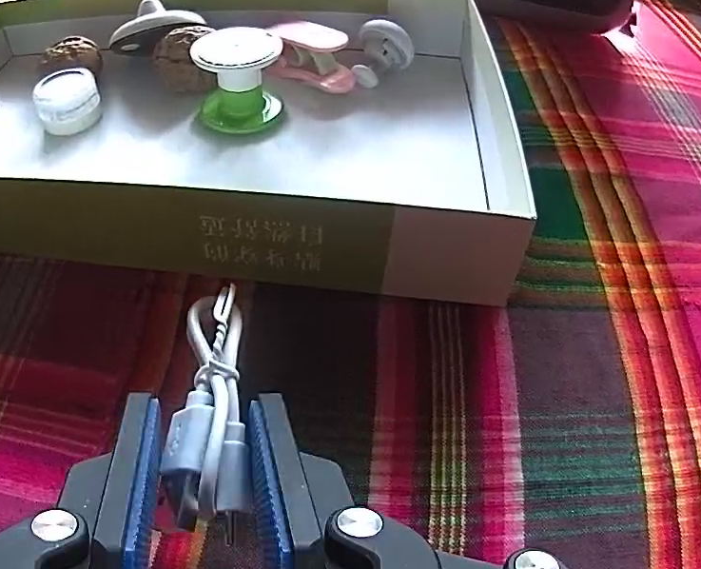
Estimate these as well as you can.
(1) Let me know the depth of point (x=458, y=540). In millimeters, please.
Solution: 128 millimeters.
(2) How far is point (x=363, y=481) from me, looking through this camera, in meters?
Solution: 0.137 meters.
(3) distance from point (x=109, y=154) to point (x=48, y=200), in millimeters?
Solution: 65 millimeters.
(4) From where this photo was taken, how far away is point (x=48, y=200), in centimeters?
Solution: 14.8 centimeters.
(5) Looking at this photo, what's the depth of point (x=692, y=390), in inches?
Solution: 6.2 inches.
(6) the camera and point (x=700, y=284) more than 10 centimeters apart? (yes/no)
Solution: Yes.
